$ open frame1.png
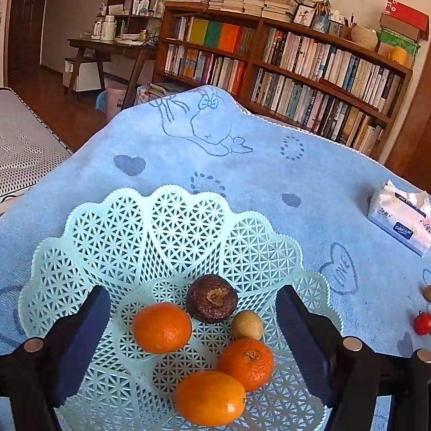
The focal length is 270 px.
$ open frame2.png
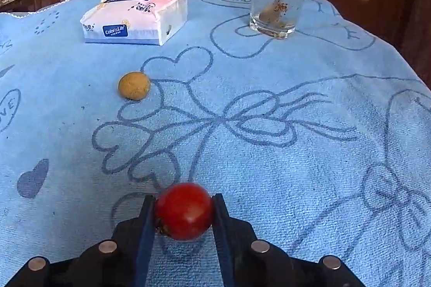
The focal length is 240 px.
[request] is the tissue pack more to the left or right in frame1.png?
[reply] Right
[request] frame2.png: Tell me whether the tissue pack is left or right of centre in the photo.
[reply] Left
